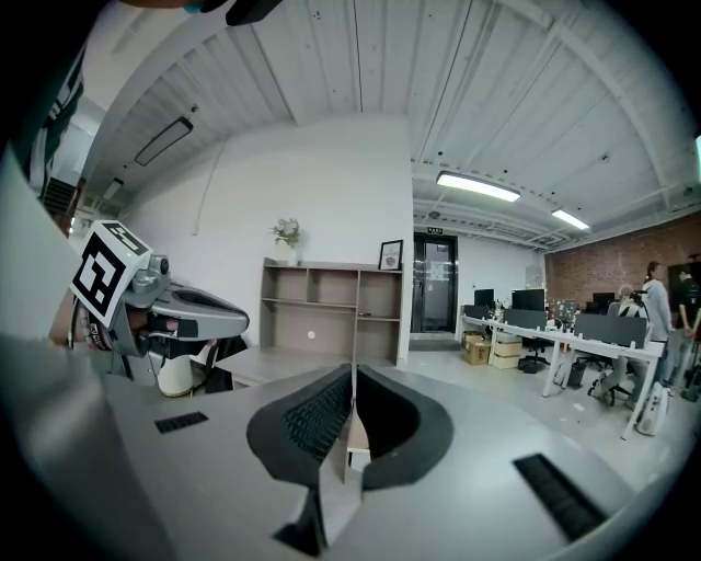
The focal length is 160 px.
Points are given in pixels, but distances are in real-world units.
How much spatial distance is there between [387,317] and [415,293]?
9.714ft

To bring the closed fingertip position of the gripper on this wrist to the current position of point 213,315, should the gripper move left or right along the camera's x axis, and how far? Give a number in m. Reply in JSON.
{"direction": "left", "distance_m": 0.136}

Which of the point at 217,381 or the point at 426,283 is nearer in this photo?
the point at 217,381

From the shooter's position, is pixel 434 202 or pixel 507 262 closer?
pixel 434 202

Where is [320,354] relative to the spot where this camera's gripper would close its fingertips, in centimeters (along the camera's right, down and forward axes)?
(-21.6, 43.7, 91.2)

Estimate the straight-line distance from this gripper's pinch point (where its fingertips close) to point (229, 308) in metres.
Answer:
0.152

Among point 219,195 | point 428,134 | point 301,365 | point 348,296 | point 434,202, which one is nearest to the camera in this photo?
point 301,365

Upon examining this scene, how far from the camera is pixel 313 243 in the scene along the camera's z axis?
1.125 meters

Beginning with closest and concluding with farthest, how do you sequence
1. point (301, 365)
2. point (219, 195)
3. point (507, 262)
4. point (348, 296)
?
1. point (301, 365)
2. point (348, 296)
3. point (219, 195)
4. point (507, 262)

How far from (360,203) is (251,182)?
1027 millimetres

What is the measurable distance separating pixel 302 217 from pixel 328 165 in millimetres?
488

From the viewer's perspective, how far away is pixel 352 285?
1.087 metres

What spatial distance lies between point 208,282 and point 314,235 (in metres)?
1.058

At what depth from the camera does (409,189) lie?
1.111 metres

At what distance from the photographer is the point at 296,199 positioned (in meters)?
1.160

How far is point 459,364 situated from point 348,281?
278.0cm

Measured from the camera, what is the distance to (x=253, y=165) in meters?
1.227

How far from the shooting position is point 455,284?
3.633 meters

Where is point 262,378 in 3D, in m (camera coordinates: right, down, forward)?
(-0.427, 0.458, 0.640)

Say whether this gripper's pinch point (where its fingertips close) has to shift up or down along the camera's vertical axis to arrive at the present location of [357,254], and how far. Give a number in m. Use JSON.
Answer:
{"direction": "up", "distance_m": 0.224}

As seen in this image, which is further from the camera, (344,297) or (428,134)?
(428,134)

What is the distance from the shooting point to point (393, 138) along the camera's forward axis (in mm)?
1153

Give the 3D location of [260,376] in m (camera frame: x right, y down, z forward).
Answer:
(-0.443, 0.454, 0.650)

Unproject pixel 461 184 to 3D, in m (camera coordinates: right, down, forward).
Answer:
(1.266, -1.126, 1.581)

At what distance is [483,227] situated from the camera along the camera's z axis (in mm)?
3285

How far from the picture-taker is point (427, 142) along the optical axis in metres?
1.541

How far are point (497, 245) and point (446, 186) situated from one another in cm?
291.9
